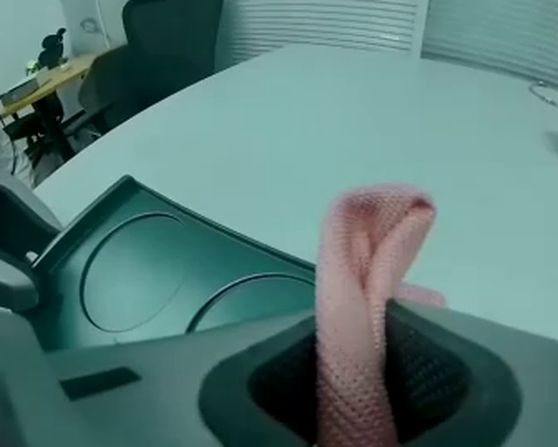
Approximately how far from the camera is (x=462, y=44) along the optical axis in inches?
17.17

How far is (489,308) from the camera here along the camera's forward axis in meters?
0.14

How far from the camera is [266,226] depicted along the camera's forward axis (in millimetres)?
244

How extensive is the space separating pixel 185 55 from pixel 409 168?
1011 mm

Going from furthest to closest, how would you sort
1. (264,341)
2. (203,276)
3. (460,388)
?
(203,276) → (264,341) → (460,388)

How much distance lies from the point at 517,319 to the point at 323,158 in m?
0.26

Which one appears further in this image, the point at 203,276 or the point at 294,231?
the point at 294,231

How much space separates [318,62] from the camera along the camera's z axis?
21.81 inches

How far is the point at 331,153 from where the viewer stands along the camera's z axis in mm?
295

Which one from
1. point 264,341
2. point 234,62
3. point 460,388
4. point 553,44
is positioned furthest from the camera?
point 234,62

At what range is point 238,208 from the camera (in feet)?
0.87

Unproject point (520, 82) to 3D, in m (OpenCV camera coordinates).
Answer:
(0.587, -0.344, 0.363)

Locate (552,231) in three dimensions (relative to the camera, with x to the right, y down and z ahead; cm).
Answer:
(26.1, 2.5, 15.4)

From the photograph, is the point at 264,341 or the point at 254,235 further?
the point at 254,235

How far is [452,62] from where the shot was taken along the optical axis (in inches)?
19.29

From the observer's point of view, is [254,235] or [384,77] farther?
[384,77]

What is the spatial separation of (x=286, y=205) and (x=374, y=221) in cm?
16.4

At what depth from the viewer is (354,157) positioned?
28.3cm

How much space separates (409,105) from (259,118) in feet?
0.82

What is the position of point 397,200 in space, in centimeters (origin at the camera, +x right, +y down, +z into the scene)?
(4.6, -0.8, 9.0)

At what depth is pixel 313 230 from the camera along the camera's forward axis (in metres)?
0.23

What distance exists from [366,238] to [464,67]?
0.69 metres

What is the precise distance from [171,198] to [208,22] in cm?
85.9
